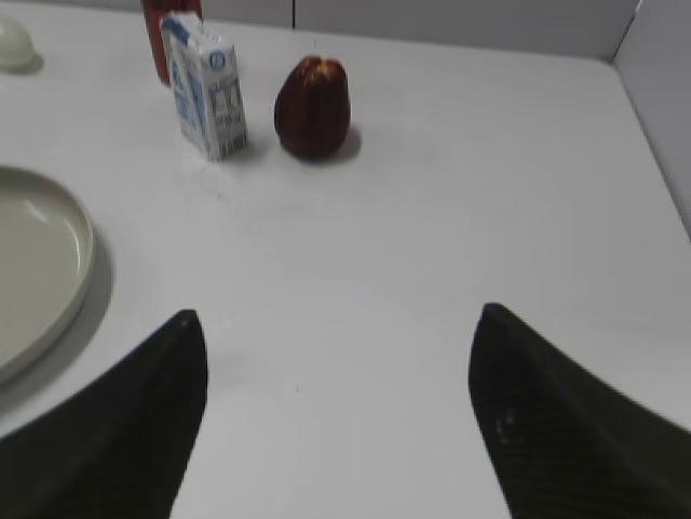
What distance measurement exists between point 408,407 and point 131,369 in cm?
29.3

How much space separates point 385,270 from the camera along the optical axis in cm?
43.9

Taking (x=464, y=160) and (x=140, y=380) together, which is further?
(x=464, y=160)

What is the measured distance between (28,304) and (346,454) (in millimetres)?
248

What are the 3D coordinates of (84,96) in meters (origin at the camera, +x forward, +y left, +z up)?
(0.583, 0.287, 0.156)

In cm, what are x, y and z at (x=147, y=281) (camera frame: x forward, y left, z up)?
(41.4, 15.6, -3.3)

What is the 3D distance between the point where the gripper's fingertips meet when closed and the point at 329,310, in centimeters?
28.9

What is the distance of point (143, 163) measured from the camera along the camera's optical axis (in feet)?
1.675

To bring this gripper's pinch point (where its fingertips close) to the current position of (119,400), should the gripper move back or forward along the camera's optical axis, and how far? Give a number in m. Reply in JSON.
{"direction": "back", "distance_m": 0.039}

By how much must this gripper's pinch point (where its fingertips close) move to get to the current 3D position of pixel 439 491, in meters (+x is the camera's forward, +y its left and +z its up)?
(0.200, -0.057, -0.126)

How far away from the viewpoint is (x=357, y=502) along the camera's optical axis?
0.314m

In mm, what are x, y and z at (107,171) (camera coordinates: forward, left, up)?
(499, 225, 64)

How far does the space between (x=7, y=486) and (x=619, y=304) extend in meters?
0.452

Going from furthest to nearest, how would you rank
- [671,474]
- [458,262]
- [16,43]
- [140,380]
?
[16,43] → [458,262] → [140,380] → [671,474]

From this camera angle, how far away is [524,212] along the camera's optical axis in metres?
0.501

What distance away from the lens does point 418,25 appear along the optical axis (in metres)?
0.712

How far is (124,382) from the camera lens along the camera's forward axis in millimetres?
87

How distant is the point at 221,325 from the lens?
39.2 centimetres

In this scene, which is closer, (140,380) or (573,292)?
(140,380)

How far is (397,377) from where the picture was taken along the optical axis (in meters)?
0.373

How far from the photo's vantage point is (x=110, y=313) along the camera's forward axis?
1.284 feet

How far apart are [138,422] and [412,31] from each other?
2.350 feet

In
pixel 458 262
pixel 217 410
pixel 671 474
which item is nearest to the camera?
pixel 671 474

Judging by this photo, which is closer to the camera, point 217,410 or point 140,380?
point 140,380

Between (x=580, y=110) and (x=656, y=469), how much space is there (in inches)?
25.34

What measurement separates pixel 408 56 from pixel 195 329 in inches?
25.65

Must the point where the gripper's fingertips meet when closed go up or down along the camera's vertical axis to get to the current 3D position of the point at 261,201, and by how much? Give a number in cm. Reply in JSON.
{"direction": "up", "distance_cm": 6.0}
